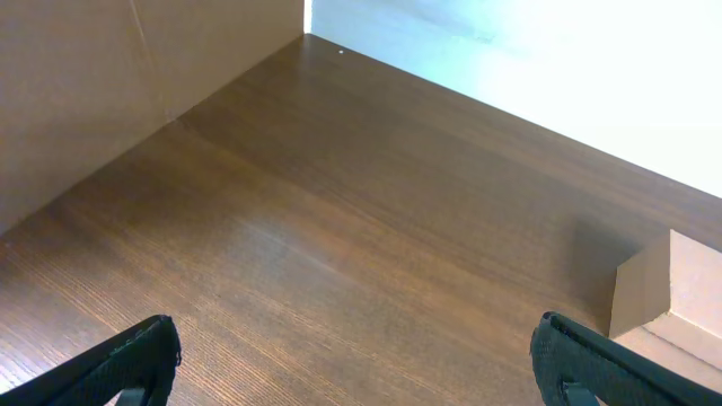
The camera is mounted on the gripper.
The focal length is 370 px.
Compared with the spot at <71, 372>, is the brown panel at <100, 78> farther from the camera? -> yes
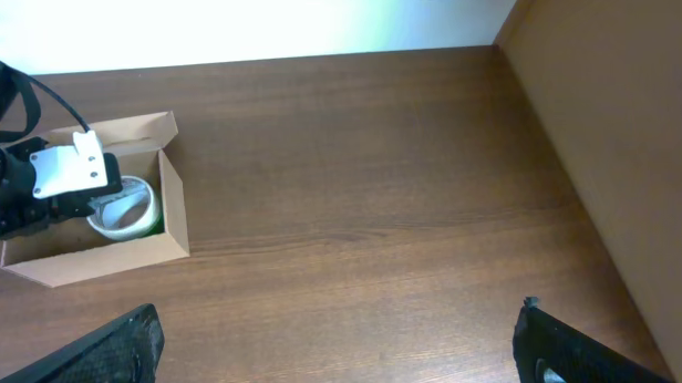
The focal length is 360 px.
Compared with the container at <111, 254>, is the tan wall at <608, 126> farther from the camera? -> yes
